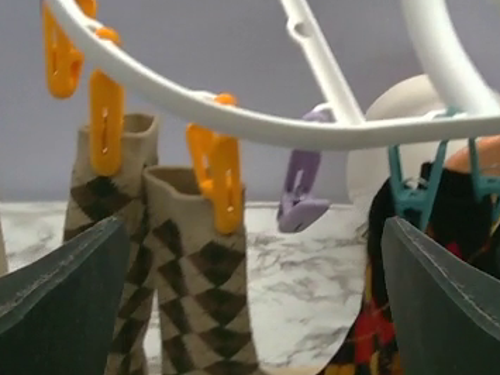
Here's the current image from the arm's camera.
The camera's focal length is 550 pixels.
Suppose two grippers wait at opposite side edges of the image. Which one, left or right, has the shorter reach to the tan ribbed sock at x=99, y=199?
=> left
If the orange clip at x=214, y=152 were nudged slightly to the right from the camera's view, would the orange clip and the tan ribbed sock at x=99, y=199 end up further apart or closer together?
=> further apart
